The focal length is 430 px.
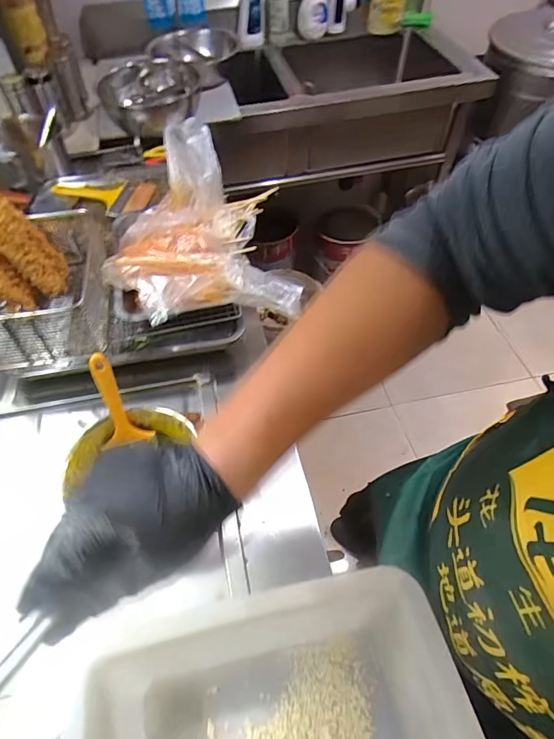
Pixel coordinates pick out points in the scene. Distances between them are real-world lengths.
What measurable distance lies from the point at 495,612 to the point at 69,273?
83.5cm

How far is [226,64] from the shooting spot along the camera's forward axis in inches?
60.04

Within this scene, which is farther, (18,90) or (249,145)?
(249,145)

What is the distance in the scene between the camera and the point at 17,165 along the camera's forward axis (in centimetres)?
109.4

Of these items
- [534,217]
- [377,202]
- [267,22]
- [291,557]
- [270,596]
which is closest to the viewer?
[534,217]

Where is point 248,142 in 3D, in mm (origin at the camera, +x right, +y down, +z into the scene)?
(-103, -756, 1504)

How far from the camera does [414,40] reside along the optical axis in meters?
1.964

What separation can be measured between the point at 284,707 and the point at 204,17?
2.173 metres

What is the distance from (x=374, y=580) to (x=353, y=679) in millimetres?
144

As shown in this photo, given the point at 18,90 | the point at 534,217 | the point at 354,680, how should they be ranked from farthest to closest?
the point at 18,90
the point at 354,680
the point at 534,217

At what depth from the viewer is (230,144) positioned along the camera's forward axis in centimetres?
149.2

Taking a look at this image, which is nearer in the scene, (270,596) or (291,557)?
(270,596)

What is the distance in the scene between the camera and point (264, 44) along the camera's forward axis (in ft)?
5.854

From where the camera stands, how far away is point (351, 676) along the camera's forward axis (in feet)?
1.477

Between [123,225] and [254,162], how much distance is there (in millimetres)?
850

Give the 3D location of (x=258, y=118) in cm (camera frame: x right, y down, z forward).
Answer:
(-6.4, -79.9, 144.3)

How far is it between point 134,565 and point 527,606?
0.835ft

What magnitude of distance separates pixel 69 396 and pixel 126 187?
583 millimetres

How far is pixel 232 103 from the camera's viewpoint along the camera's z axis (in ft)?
4.802

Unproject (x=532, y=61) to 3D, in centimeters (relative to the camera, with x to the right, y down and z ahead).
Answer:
(84.1, -101.4, 155.8)

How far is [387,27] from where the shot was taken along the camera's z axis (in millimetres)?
1870

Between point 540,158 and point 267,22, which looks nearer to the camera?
point 540,158

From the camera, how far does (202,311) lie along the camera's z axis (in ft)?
2.452
